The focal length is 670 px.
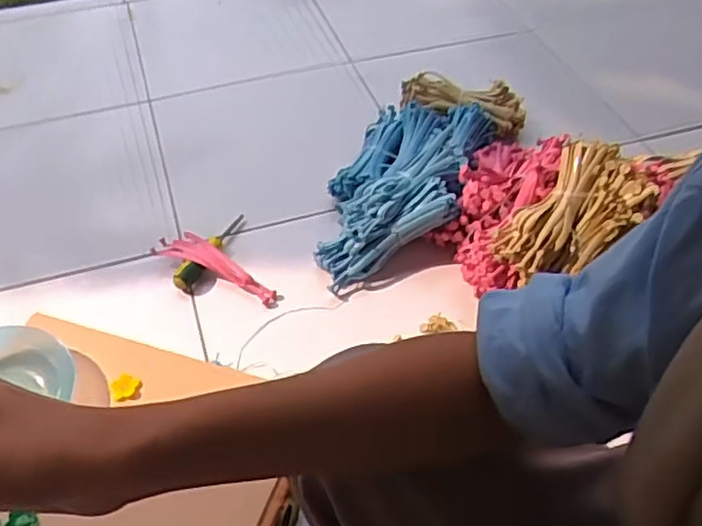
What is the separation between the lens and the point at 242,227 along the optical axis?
3.288 ft

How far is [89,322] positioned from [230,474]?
2.222 ft

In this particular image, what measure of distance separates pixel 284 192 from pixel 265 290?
71.3cm

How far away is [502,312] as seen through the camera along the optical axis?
1.172 ft

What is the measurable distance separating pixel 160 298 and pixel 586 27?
3.589 ft

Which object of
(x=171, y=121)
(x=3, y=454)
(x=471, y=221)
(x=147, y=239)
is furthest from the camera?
(x=147, y=239)

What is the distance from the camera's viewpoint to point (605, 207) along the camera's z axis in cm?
77.1

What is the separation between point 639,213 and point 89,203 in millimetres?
1155

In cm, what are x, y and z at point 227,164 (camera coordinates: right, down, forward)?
(-26.5, -21.0, 143.7)

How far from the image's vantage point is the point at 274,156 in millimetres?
1466

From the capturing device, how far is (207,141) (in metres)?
1.352

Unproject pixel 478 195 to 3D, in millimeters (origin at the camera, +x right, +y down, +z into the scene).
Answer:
(170, -90, 898)

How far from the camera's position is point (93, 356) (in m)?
0.560

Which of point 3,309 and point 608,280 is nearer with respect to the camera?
point 608,280

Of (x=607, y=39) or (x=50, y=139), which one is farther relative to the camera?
(x=607, y=39)

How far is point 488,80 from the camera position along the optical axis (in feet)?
4.677

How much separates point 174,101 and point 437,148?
1.725 feet

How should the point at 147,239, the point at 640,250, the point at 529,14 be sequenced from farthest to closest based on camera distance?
the point at 147,239 → the point at 529,14 → the point at 640,250

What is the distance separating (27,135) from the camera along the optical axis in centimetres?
126.0

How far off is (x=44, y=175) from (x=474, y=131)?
0.889m

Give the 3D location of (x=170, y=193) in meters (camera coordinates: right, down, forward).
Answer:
(-0.396, -0.152, 1.476)

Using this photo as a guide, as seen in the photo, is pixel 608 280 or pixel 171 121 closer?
pixel 608 280

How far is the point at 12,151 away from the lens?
130.2 cm
